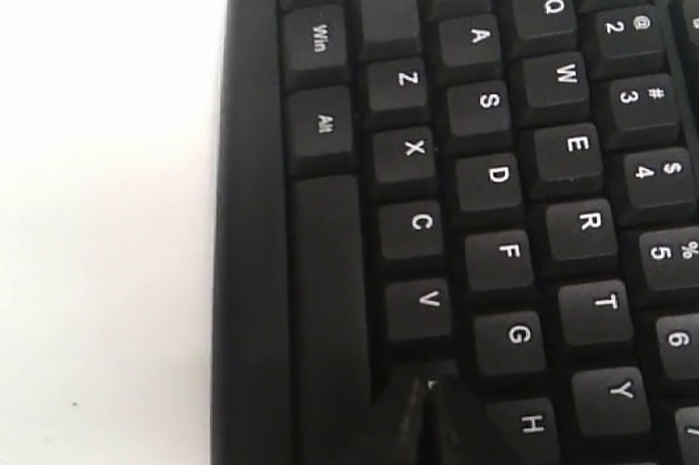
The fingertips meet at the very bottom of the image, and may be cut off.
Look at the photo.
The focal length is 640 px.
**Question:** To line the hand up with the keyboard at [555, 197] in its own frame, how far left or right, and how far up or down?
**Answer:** Right by 0.031m; up by 0.038m

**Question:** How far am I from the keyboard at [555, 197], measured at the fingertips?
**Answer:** About 0.068m

